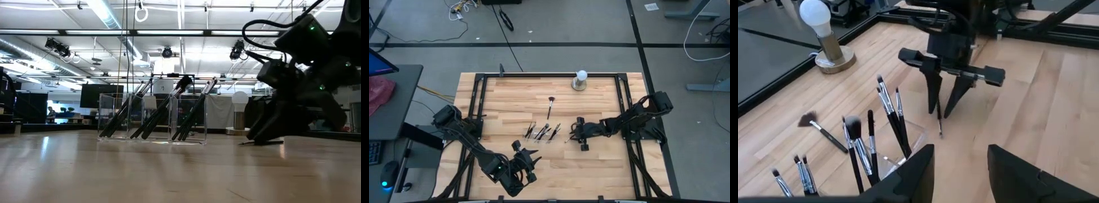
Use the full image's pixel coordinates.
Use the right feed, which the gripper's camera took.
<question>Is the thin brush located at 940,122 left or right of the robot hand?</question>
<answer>left</answer>
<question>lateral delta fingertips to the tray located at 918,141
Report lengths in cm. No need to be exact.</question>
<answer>5 centimeters left</answer>
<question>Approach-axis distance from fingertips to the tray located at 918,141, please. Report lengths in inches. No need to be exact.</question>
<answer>9 inches</answer>
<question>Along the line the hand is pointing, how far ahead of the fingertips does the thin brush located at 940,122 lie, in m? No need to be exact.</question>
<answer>0.26 meters</answer>
